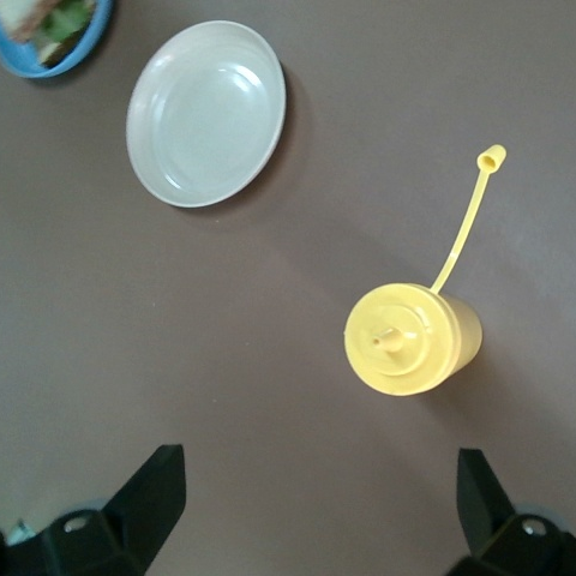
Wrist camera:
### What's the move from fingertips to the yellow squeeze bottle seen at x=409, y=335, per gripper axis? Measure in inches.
To get to the yellow squeeze bottle seen at x=409, y=335: 1.6 inches right, 1.0 inches up and 3.4 inches forward.

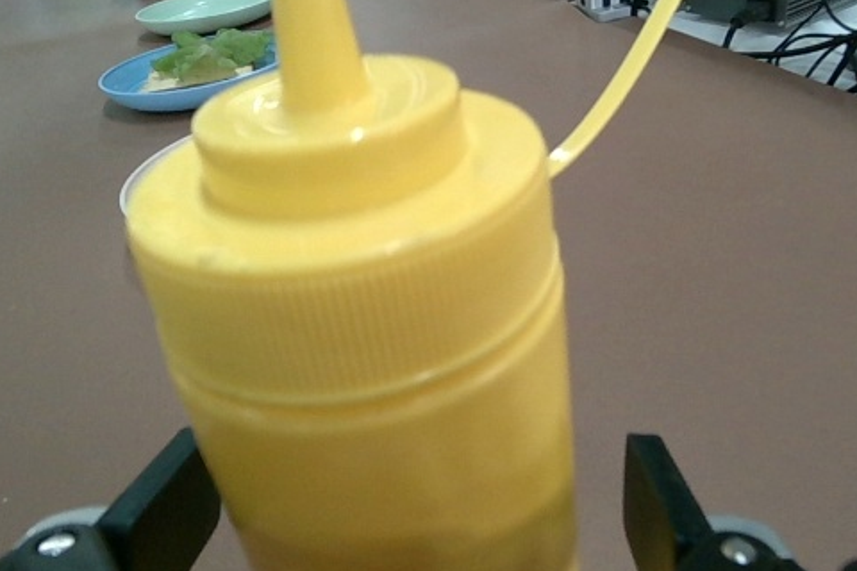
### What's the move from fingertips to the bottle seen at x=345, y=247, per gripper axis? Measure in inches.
To get to the bottle seen at x=345, y=247: 0.2 inches left, 2.5 inches up and 3.0 inches back.

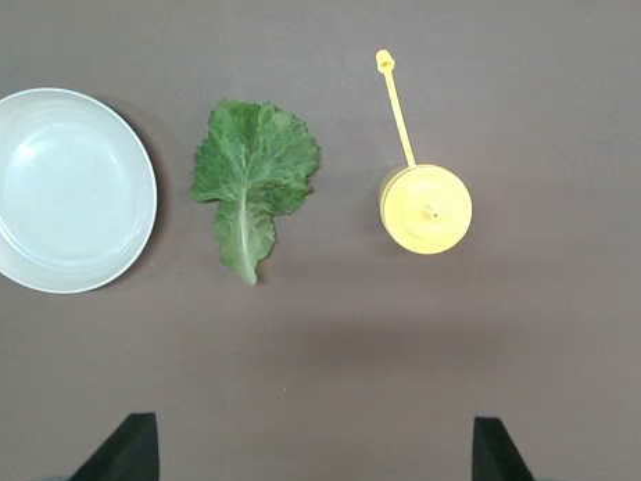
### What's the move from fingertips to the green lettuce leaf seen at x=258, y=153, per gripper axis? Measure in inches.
To get to the green lettuce leaf seen at x=258, y=153: 3.1 inches left, 3.8 inches up and 14.4 inches forward.

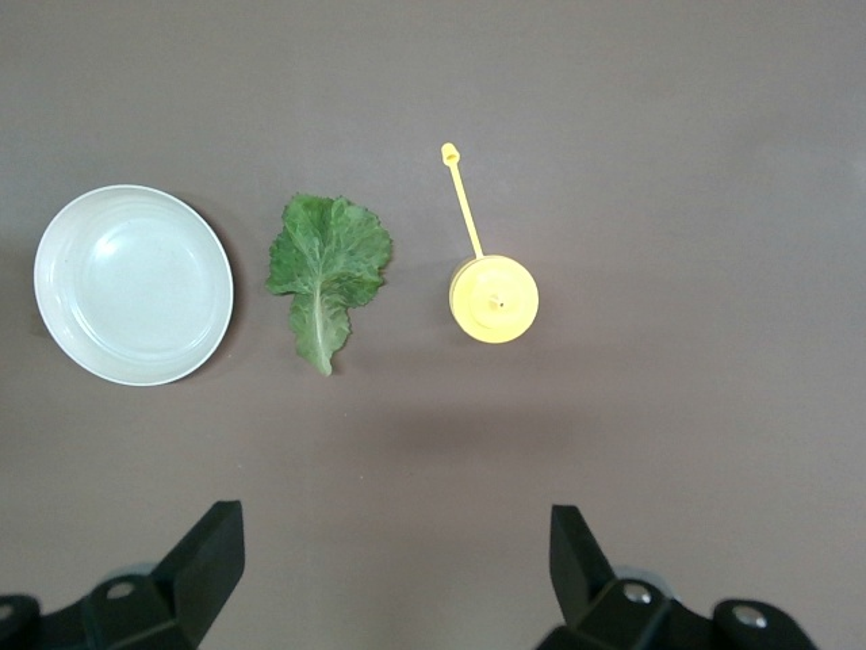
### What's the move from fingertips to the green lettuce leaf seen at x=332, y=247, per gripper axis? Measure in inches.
To get to the green lettuce leaf seen at x=332, y=247: 3.5 inches left, 3.8 inches up and 14.4 inches forward.

